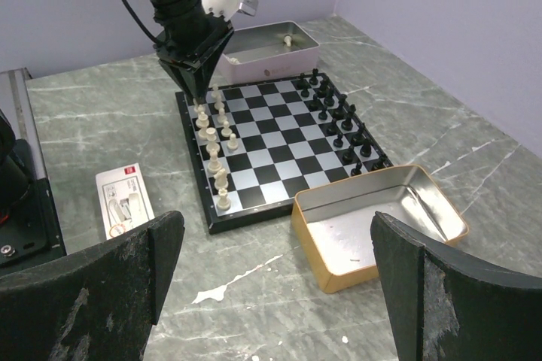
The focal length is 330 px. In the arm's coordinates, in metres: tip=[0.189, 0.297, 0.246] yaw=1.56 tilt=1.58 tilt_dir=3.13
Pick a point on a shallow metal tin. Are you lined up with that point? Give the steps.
Shallow metal tin: at (397, 191)
Spot straight below the gripper: (259, 351)
Gap right in the picture ≈ 0.185 m
Gap up in the picture ≈ 0.210 m
Picture right, in the arm's axes = (cos(yaw), sin(yaw)) = (cos(1.56), sin(1.56)) = (0.011, 1.000)
Picture up, in the arm's axes = (-sin(yaw), cos(yaw)) = (-1.000, 0.011)
Move = gap right × picture right + gap up × picture up = 0.185 × (0.011, 1.000) + 0.210 × (-1.000, 0.011) = (-0.208, 0.187) m
New position = tip + move = (0.189, 0.297) + (-0.208, 0.187) = (-0.019, 0.484) m
Distance to move = √((-0.208)² + 0.187²) = 0.280 m
Lined up (within 0.02 m)? 0.280 ≥ 0.02, so no
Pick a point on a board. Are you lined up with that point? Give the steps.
Board: at (286, 161)
Spot straight below the gripper: (259, 351)
Gap right in the picture ≈ 0.024 m
Gap up in the picture ≈ 0.247 m
Picture right, in the arm's axes = (cos(yaw), sin(yaw)) = (cos(1.56), sin(1.56)) = (0.011, 1.000)
Picture up, in the arm's axes = (-sin(yaw), cos(yaw)) = (-1.000, 0.011)
Move = gap right × picture right + gap up × picture up = 0.024 × (0.011, 1.000) + 0.247 × (-1.000, 0.011) = (-0.247, 0.027) m
New position = tip + move = (0.189, 0.297) + (-0.247, 0.027) = (-0.058, 0.324) m
Distance to move = √((-0.247)² + 0.027²) = 0.248 m
Lined up (within 0.02 m)? 0.248 ≥ 0.02, so no
